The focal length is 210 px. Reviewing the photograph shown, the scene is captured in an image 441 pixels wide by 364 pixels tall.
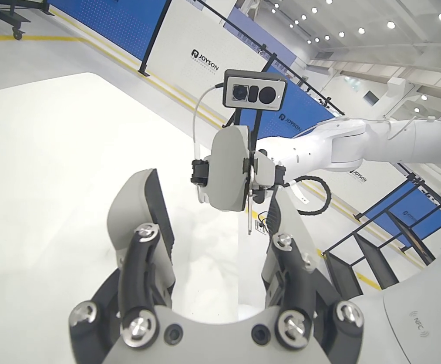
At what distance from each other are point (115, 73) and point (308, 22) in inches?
248.89

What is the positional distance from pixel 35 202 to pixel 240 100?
314 mm

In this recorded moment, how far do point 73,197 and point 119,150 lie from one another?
0.173 metres

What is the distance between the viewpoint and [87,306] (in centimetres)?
6.4

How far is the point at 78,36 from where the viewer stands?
244.5 cm

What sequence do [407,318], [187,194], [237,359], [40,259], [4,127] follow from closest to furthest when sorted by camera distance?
[237,359]
[40,259]
[407,318]
[4,127]
[187,194]

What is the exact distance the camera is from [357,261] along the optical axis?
2242 mm

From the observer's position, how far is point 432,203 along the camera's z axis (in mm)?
3042

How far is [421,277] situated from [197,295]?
0.389 meters

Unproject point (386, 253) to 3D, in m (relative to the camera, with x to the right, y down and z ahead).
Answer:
(2.720, 1.166, 3.226)

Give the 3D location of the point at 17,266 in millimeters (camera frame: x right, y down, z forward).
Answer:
(-236, 97, 222)

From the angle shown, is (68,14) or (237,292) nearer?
(237,292)

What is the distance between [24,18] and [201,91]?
2052mm

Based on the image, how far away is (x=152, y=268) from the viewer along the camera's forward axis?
76 mm

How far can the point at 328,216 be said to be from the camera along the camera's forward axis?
2984 millimetres

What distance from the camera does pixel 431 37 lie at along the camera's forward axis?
13.711ft

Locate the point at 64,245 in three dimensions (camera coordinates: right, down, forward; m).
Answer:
(-0.210, 0.085, 0.268)

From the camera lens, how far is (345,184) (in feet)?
11.492

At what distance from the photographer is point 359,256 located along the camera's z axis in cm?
246.7

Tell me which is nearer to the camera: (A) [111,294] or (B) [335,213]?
(A) [111,294]

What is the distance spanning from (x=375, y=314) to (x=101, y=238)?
1.587 ft

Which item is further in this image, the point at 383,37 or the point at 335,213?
the point at 383,37

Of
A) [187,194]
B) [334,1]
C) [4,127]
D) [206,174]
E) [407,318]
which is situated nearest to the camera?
[206,174]
